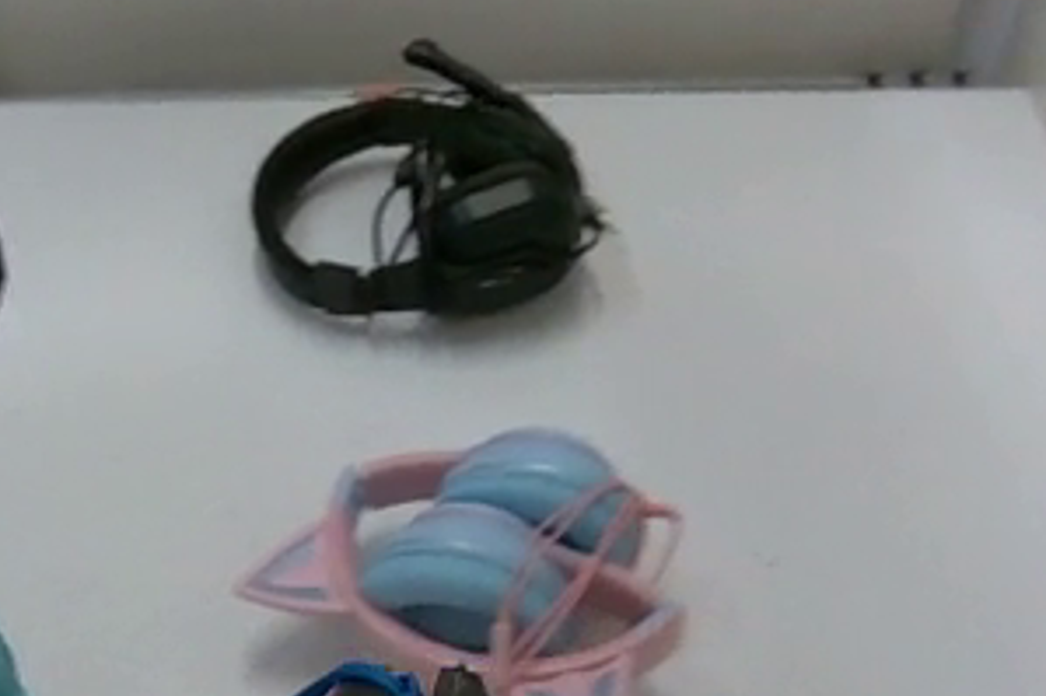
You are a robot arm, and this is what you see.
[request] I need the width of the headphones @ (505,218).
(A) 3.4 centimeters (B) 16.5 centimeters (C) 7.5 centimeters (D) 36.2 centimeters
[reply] B
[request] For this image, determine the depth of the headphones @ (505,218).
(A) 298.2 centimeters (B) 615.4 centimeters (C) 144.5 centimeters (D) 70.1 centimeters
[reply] D
